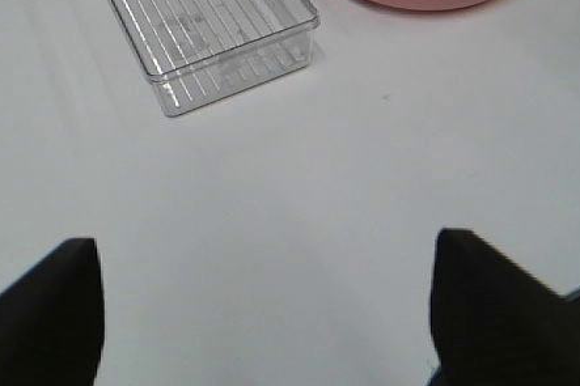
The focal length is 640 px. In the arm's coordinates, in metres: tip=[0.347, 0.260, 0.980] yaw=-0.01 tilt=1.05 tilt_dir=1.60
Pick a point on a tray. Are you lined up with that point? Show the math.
Tray: at (216, 20)
Spot straight below the gripper: below the image
Gap right in the image ≈ -0.046 m
Gap up in the image ≈ 0.349 m
Image right, in the arm's axes = (cos(yaw), sin(yaw)) = (cos(-0.01), sin(-0.01)) = (1.000, -0.010)
Image up, in the arm's axes = (-sin(yaw), cos(yaw)) = (0.010, 1.000)
Move = gap right × image right + gap up × image up = -0.046 × (1.000, -0.010) + 0.349 × (0.010, 1.000) = (-0.043, 0.349) m
Target = tip + move = (0.347, 0.260) + (-0.043, 0.349) = (0.304, 0.609) m
Length of the move = √((-0.043)² + 0.349²) = 0.352 m
Lined up (within 0.02 m)? 0.352 ≥ 0.02, so no
